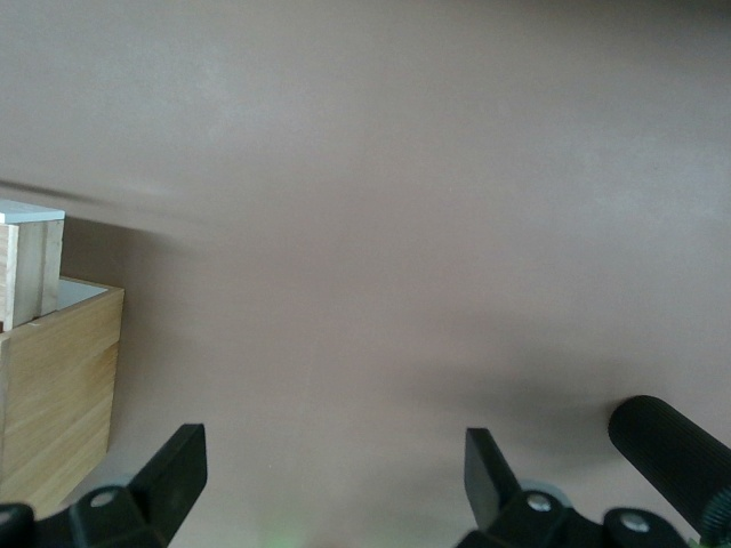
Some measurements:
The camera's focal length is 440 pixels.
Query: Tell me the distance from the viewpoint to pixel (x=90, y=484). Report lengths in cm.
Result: Roughly 64.9cm.
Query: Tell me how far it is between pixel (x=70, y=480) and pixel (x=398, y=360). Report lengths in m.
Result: Roughly 0.444m.
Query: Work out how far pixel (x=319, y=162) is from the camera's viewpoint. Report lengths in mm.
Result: Roughly 556mm.
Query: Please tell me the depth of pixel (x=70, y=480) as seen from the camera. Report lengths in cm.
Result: Roughly 55.1cm.
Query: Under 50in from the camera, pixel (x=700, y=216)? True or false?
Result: True.
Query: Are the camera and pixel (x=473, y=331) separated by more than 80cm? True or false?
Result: False.
